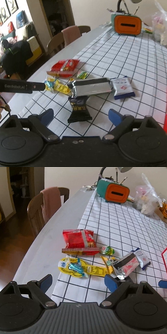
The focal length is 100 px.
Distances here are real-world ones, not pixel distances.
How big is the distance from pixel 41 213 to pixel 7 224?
1.456 m

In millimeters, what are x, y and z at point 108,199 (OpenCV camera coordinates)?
(165, -332, 553)

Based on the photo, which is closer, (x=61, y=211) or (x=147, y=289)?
(x=147, y=289)

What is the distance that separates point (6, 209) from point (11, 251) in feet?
3.308

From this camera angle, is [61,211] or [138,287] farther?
[61,211]

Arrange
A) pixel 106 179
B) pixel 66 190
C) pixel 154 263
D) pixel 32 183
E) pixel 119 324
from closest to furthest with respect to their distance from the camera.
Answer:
1. pixel 119 324
2. pixel 154 263
3. pixel 106 179
4. pixel 66 190
5. pixel 32 183

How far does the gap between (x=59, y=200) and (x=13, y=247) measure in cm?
100.0

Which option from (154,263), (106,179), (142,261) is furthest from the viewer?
(106,179)

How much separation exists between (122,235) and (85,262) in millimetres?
220

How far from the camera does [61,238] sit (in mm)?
305

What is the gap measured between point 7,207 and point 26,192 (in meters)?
1.284

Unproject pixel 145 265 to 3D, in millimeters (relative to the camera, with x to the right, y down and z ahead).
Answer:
(211, 50, 274)

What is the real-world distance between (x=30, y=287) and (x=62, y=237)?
0.799 ft

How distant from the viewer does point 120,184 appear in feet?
1.582

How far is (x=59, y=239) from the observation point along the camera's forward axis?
0.300m

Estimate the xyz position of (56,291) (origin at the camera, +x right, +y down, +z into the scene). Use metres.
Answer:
(-0.061, 0.093, 0.198)

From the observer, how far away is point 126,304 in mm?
55

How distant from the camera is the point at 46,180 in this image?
33.55 inches

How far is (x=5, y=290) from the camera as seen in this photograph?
6.0 cm

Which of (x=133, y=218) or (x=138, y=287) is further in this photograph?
(x=133, y=218)

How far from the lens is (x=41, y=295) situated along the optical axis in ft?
0.215

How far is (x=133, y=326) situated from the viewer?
0.115 feet

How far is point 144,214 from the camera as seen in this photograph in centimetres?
59.9
